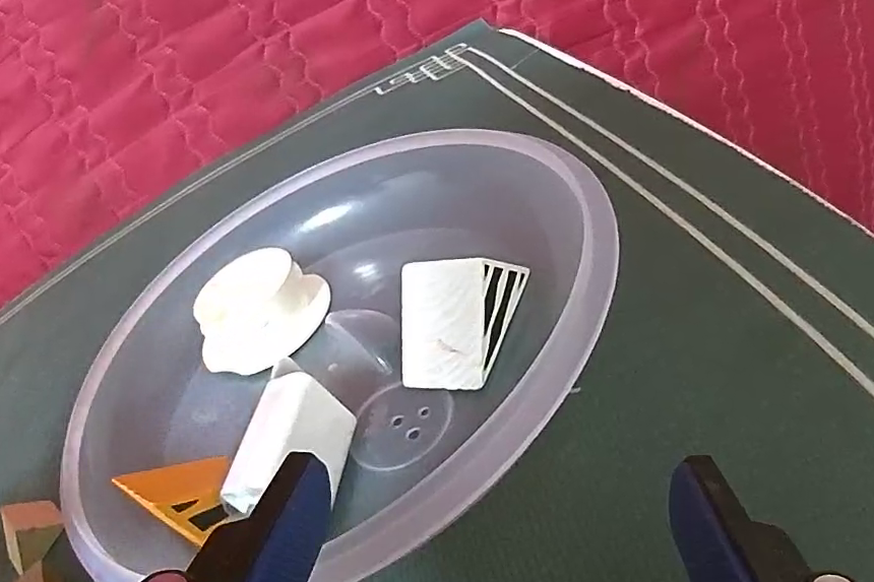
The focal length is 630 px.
Along the image's vertical axis, the striped white prism is displaced from the orange triangle in this direction: up.
Measured against the orange triangle, the striped white prism falls to the right in the image.
